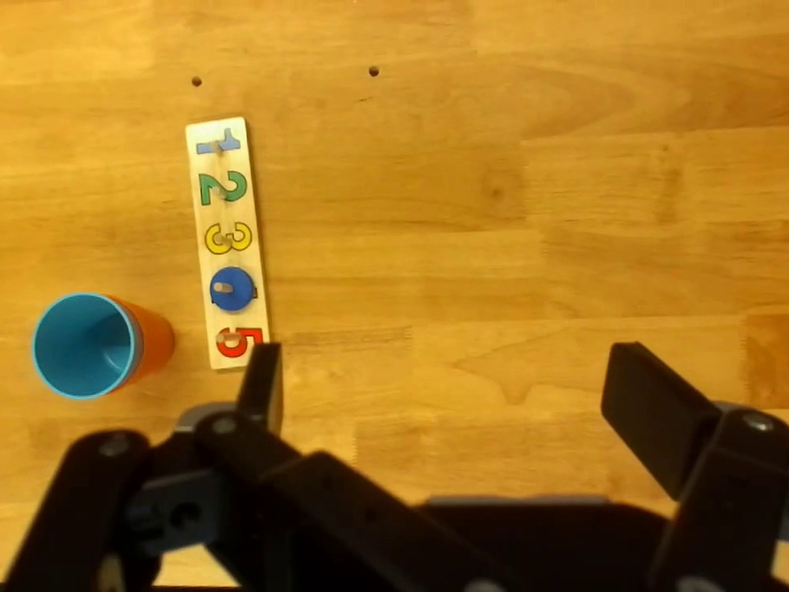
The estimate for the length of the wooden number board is 8.6 in.
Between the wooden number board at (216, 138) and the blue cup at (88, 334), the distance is 8.0 in.
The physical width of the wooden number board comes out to 2.2 in.
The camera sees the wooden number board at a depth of 21.2 in.
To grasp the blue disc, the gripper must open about 1.5 in.
